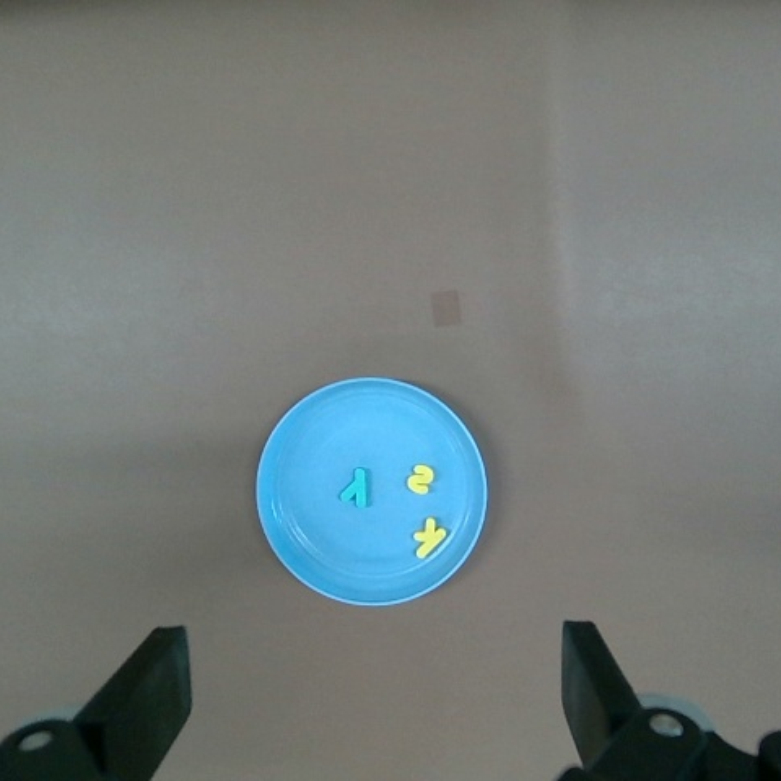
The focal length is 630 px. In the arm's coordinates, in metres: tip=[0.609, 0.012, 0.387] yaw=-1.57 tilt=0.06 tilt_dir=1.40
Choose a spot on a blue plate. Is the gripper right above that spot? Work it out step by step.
Blue plate: pixel (342, 511)
Spot straight below the gripper: (432, 434)
Error right in the image ≈ -0.081 m
Error up in the image ≈ -0.068 m
Image right, in the arm's axes = (cos(yaw), sin(yaw)) = (cos(-1.57), sin(-1.57)) = (0.001, -1.000)
Image up, in the arm's axes = (-sin(yaw), cos(yaw)) = (1.000, 0.001)
Move = error right * image right + error up * image up = -0.081 * (0.001, -1.000) + (-0.068) * (1.000, 0.001) = (-0.068, 0.081) m
Goal = tip + move = (0.609, 0.012) + (-0.068, 0.081) = (0.541, 0.093) m
Distance to move = sqrt((-0.068)^2 + 0.081^2) = 0.106 m
Lined up (within 0.02 m)? 0.106 >= 0.02, so no
